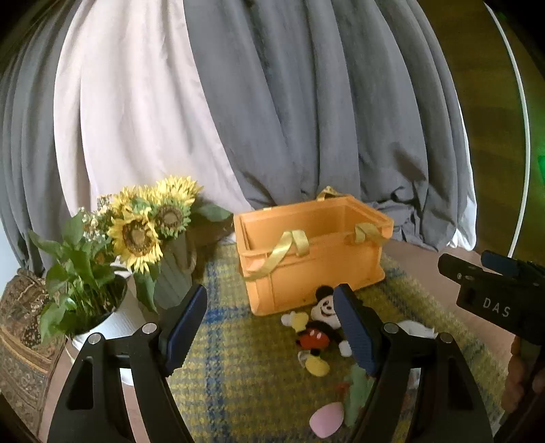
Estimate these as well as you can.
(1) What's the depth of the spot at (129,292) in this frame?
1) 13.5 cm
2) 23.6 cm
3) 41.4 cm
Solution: 2) 23.6 cm
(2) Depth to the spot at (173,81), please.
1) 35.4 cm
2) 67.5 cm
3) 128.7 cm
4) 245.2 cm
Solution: 1) 35.4 cm
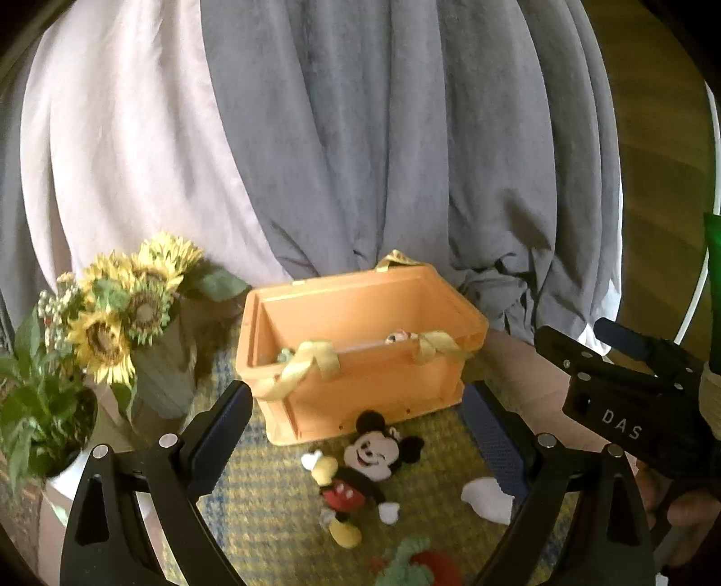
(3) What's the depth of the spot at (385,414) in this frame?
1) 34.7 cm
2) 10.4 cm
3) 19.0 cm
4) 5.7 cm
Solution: 1) 34.7 cm
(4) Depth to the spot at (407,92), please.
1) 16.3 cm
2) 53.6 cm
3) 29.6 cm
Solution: 3) 29.6 cm
